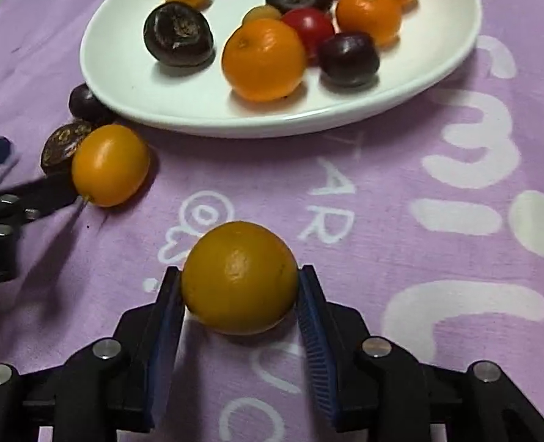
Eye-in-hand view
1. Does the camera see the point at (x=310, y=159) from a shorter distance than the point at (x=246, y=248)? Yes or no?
no
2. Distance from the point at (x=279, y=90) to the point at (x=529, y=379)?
165 mm
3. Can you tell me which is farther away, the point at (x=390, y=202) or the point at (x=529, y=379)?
the point at (x=390, y=202)
